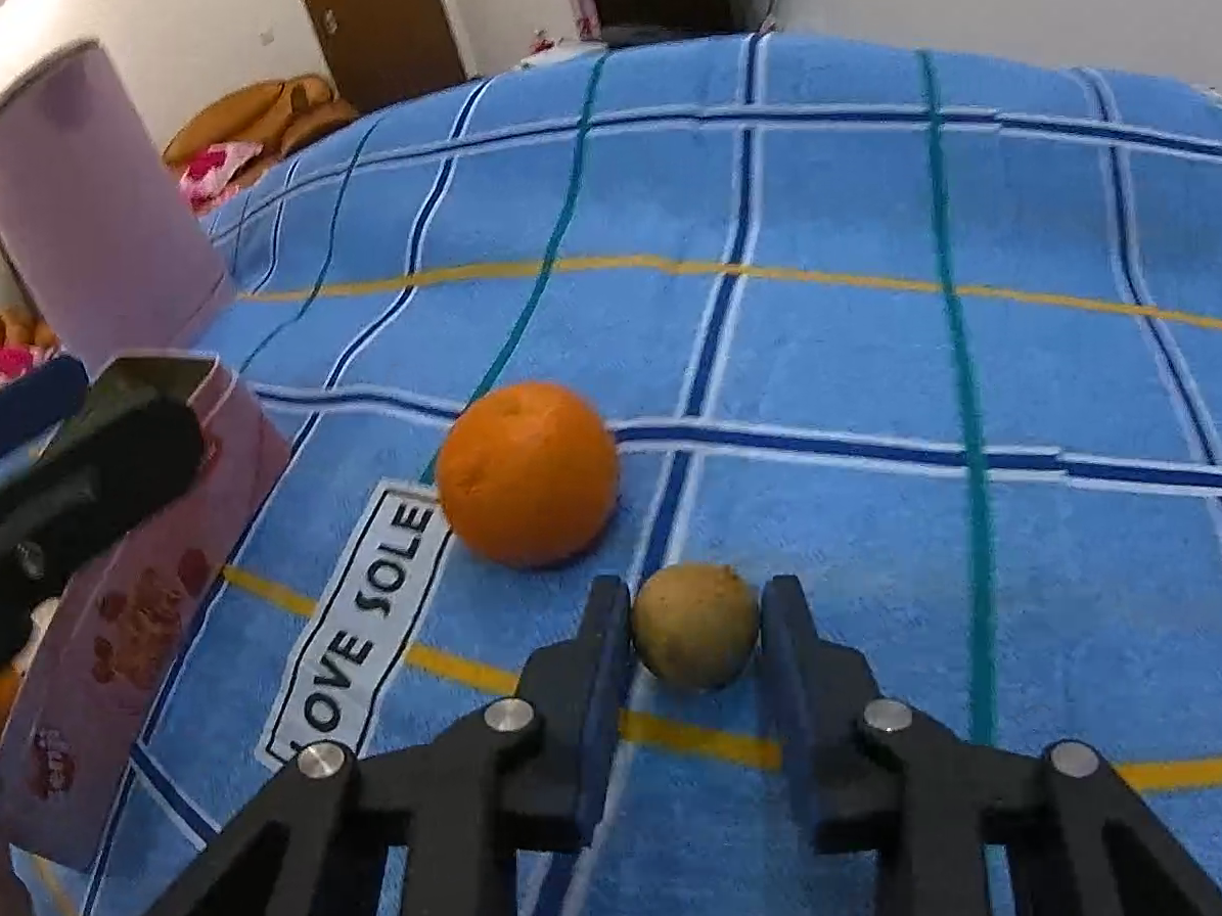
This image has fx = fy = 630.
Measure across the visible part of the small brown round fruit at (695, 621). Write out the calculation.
Real size ≈ 2.5 cm
Opposite edges: (695, 563), (695, 689)
Apparent size = 689 − 563 = 126 px
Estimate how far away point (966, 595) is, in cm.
12.7
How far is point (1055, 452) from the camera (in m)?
0.147
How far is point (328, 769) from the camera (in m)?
0.062
